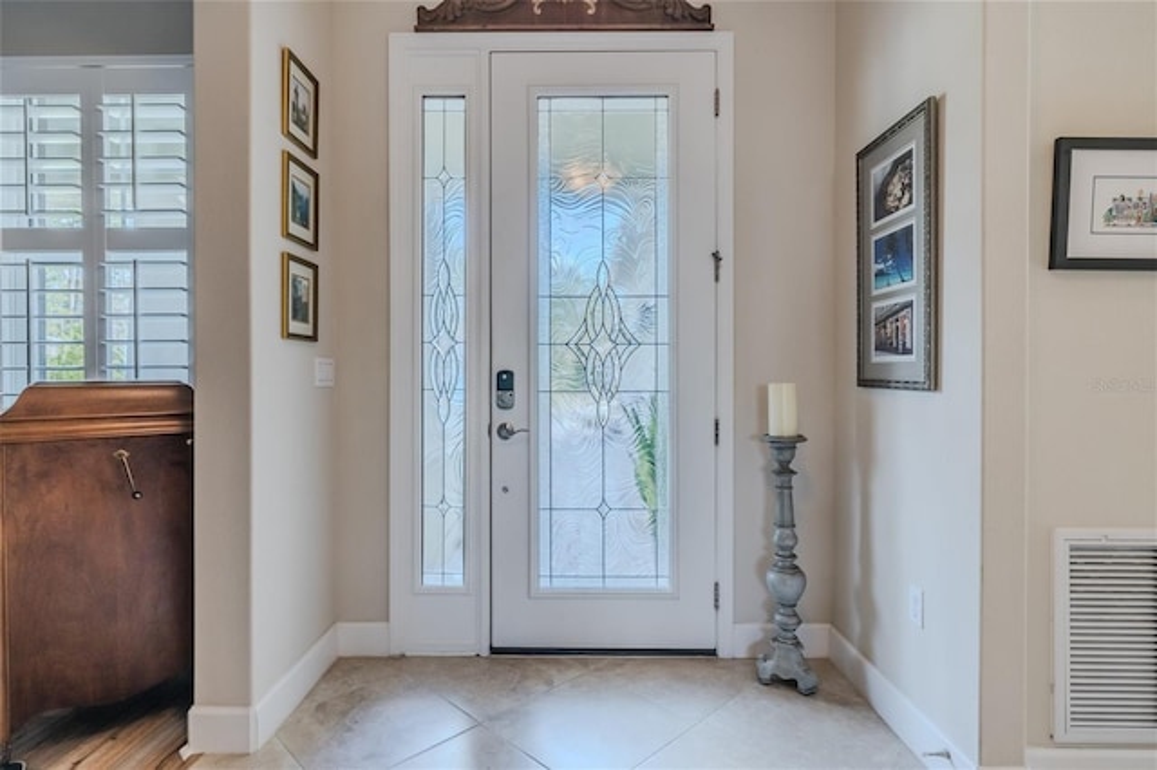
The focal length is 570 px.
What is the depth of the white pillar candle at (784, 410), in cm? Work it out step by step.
Endpoints: (782, 382), (782, 437)
True span ≈ 19.7 cm
Span in the image = 437 − 382 = 55 px
Depth = focal length × true span / span in the image = 570 × 19.7 / 55 = 204.2 cm
